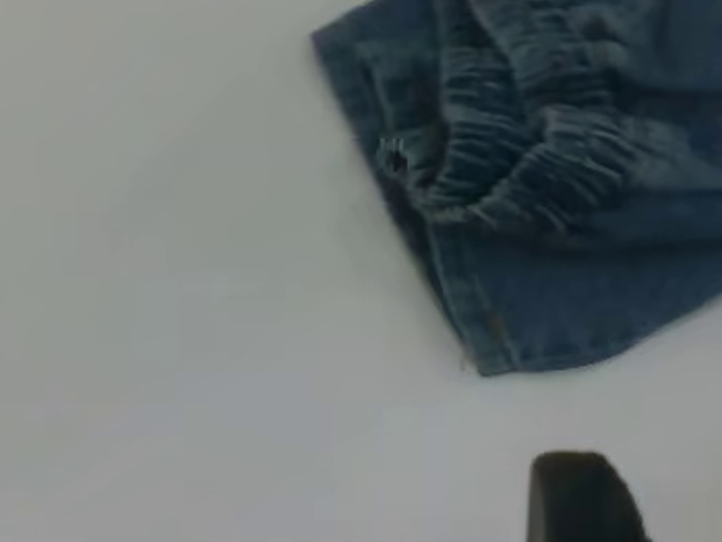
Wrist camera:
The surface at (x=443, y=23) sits 589 mm from the camera.
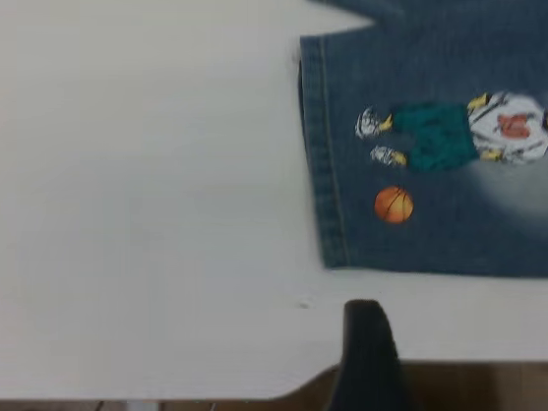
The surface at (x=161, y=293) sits 426 mm from the camera.
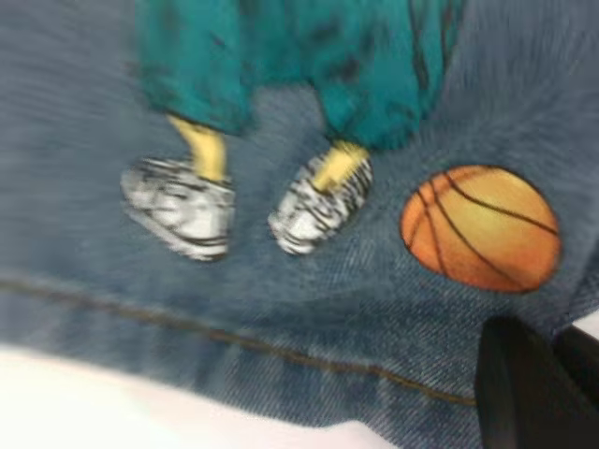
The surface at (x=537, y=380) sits 100 mm from the camera.
